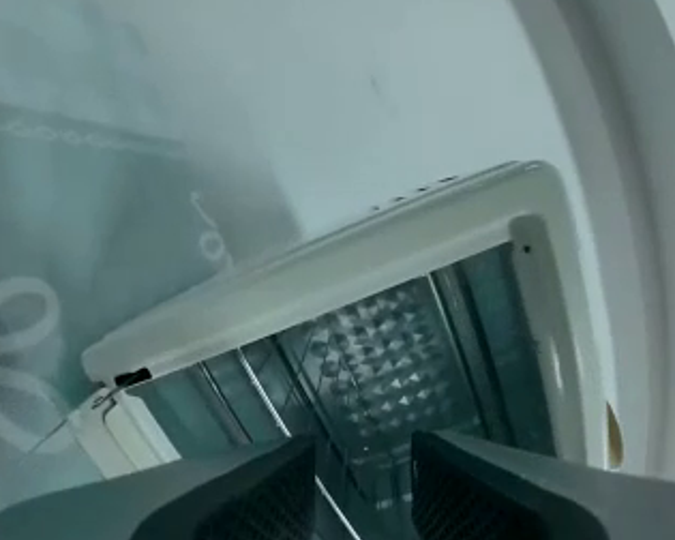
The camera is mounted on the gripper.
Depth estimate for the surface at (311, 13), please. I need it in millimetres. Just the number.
442
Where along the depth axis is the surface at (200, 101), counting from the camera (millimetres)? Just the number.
478
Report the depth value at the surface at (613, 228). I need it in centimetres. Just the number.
46.6
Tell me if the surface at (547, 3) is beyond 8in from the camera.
Yes
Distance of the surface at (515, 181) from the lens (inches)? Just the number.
4.4
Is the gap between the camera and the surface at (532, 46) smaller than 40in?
Yes
